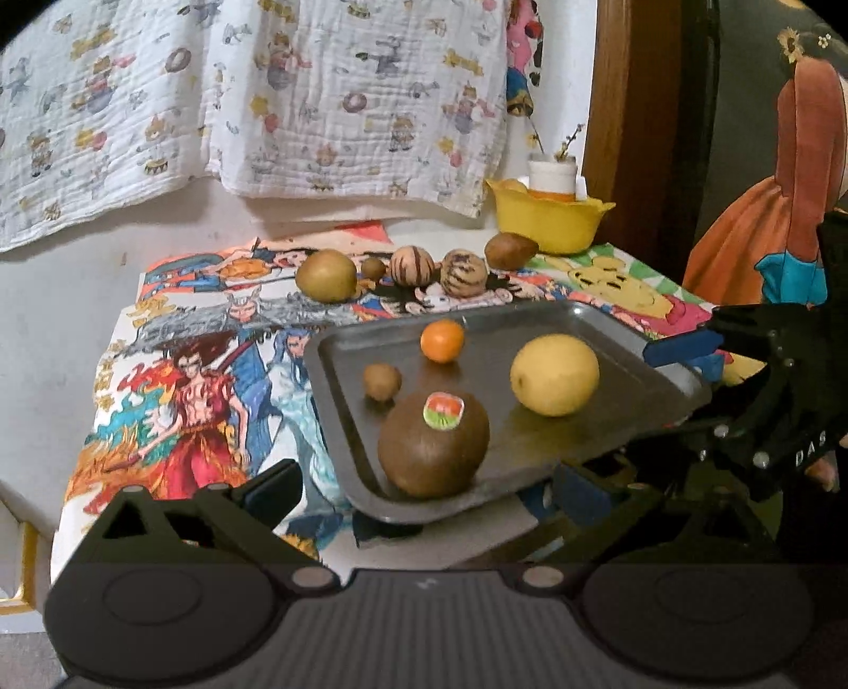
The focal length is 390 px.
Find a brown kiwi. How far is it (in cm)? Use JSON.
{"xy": [431, 462], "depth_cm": 17.7}
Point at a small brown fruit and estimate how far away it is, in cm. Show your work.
Pixel: (381, 379)
Opposite edges: (382, 363), (382, 402)
Apparent size = 402 − 363 = 39 px
Actual size ≈ 2.7 cm
Distance from the camera = focal length × actual size / apparent size = 390 × 2.7 / 39 = 27.0 cm
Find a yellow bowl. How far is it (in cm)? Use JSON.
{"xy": [557, 226], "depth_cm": 55.3}
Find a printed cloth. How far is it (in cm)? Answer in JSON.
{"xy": [278, 65], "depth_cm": 36.6}
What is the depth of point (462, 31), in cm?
44.6
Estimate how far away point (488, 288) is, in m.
0.461
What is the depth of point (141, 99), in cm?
31.2
